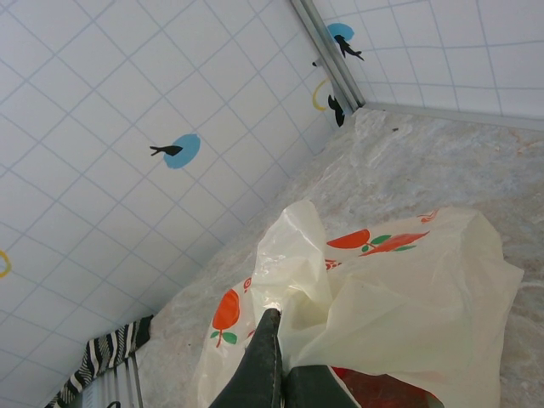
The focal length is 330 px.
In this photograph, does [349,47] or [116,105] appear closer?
[116,105]

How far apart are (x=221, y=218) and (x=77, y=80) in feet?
1.232

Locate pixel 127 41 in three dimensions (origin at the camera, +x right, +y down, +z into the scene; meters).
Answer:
(-0.251, -0.279, 0.562)

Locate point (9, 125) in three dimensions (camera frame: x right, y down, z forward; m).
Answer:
(-0.424, -0.126, 0.525)

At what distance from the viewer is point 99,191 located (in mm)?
617

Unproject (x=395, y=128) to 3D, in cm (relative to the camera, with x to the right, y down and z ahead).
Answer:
(23.0, -14.5, 63.3)

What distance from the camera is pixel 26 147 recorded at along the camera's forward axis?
0.544m

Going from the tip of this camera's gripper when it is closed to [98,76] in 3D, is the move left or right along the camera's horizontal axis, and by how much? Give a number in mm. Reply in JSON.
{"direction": "left", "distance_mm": 302}

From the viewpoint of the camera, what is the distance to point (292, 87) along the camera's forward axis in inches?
28.80

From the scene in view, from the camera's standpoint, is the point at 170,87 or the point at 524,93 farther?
the point at 170,87

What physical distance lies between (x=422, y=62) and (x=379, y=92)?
6.20 inches

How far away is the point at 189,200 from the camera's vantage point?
705 millimetres

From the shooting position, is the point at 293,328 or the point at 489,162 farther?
the point at 489,162

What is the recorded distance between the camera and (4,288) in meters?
0.593

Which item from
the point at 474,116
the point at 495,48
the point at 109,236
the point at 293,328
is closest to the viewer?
the point at 293,328

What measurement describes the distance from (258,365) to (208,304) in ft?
1.931

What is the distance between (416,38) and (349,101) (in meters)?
0.257

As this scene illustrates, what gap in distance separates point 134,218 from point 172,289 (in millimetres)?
195

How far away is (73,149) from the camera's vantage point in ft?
1.888

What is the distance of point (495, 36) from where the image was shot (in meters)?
0.440

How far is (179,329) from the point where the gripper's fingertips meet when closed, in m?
0.588

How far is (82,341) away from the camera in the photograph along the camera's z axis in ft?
2.275

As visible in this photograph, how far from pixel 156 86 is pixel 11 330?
53.4 centimetres

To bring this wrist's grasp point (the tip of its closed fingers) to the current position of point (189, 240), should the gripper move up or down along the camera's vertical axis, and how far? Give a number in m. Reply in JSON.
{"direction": "down", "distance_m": 0.044}

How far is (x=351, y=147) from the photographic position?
67.7 centimetres

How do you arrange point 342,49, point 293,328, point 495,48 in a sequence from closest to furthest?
point 293,328 < point 495,48 < point 342,49

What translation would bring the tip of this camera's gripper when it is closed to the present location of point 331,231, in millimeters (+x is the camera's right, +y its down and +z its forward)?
(91, 10, 460)
